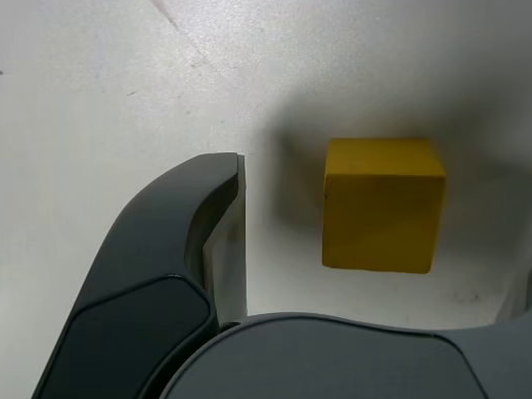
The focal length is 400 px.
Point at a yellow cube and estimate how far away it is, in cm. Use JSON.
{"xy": [382, 204], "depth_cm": 14.4}
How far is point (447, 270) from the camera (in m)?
0.192
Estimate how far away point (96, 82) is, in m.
0.188
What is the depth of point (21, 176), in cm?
22.4
